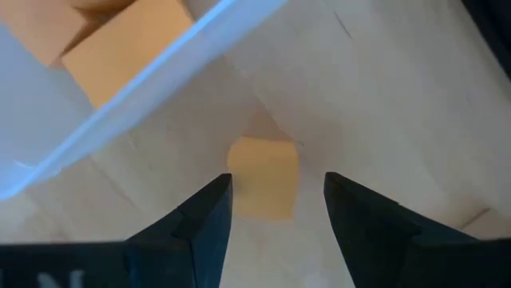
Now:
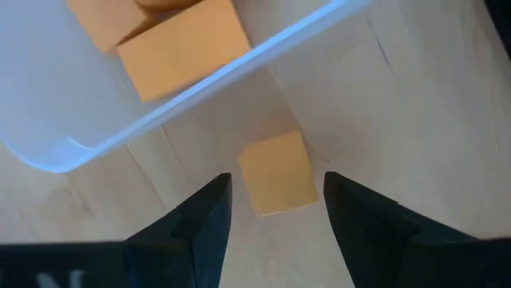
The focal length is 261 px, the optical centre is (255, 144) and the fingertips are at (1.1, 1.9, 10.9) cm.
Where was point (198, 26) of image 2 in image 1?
[143, 22]
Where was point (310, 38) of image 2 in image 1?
[266, 20]
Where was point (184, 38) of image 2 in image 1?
[130, 37]
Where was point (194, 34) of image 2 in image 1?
[140, 31]
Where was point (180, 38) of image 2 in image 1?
[127, 36]
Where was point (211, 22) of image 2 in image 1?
[156, 15]
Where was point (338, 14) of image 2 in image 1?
out of view
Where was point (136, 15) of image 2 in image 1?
[75, 19]
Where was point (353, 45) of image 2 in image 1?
[312, 23]
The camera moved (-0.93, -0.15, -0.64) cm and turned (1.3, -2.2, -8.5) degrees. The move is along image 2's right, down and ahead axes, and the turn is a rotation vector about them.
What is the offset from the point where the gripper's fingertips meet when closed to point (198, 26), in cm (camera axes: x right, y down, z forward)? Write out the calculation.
In image 1: (143, 22)
Lens distortion: small
Without the rotation = (143, 22) rotated by (-1.3, 2.2, 8.5) degrees = (174, 17)
Shift in x = 174 - 198 = -24 px
Pixels from centre = 174 - 255 = -81 px
Depth = (focal length * move right - pixels from centre * move ahead) / shift = (261 * (-0.93) - (-81) * (-0.64)) / (-24) = (-242.73 - 51.84) / (-24) = -294.57 / (-24) = 12.3 cm
Right of the camera = (x - centre x) * depth / focal length = (198 - 255) * 12.3 / 261 = -2.7 cm
Down from the camera = (y - centre y) * depth / focal length = (26 - 144) * 12.3 / 261 = -5.6 cm
Offset = (right, down, depth) - fingertips = (-2.7, -5.6, 12.3) - (1.1, 1.9, 10.9) = (-3.8, -7.5, 1.4) cm
Is that point where the fingertips would close? no
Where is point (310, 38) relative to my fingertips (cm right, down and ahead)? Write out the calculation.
In image 1: (266, 20)
Lens distortion: small, but the point shifts too little to triangulate reliably
Depth by eye: about 13.1 cm
Right of the camera = (x - centre x) * depth / focal length = (310 - 255) * 13.1 / 261 = 2.8 cm
Down from the camera = (y - centre y) * depth / focal length = (38 - 144) * 13.1 / 261 = -5.3 cm
Offset = (right, down, depth) - fingertips = (2.8, -5.3, 13.1) - (1.1, 1.9, 10.9) = (1.7, -7.2, 2.2) cm
Is that point where the fingertips would close? no
